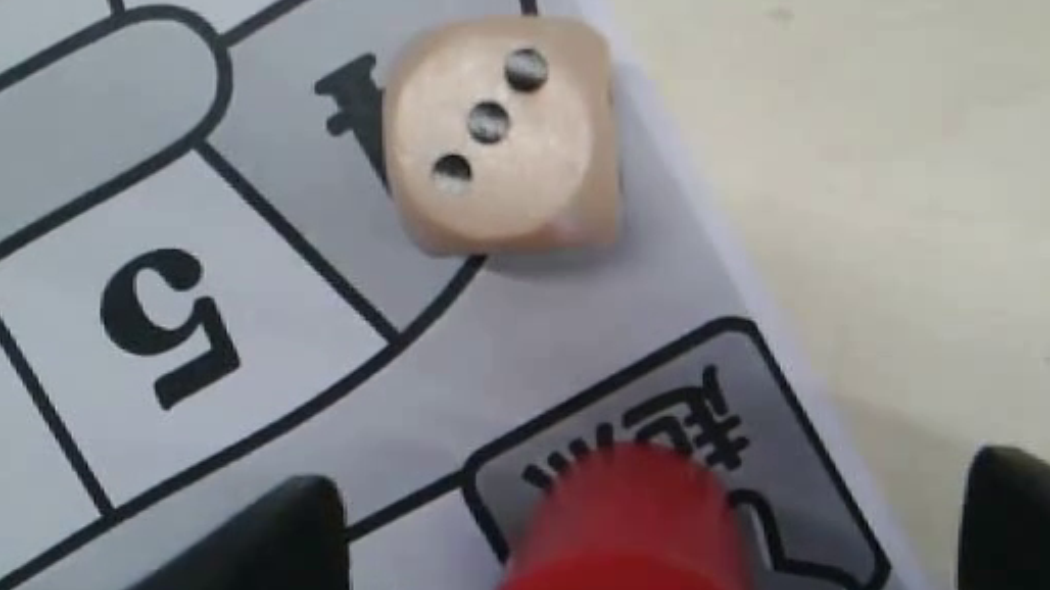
Q1. Does the die at (x=499, y=115) measure wider than 5 centimeters across? True or false?
A1. False

Q2. What's farther from the viewpoint: the board or the die at (x=499, y=115)?
A2. The board

